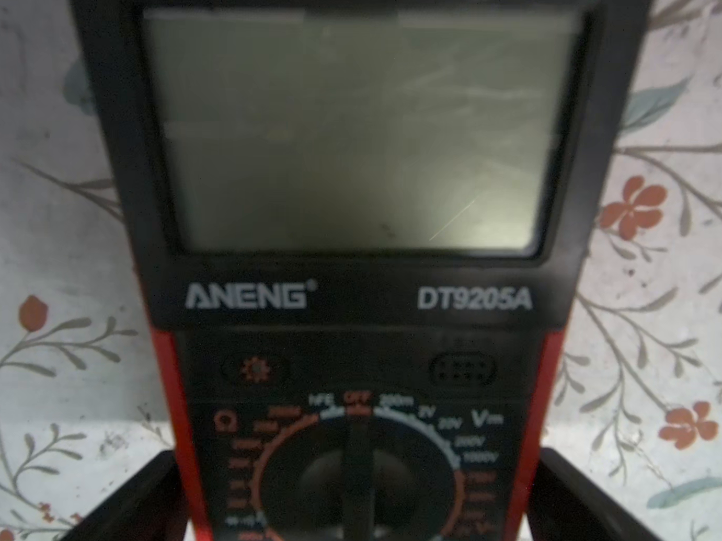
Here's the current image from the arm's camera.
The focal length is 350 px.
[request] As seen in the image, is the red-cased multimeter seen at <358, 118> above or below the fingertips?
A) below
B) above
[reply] B
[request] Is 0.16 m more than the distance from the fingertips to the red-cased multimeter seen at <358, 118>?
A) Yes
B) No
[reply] A
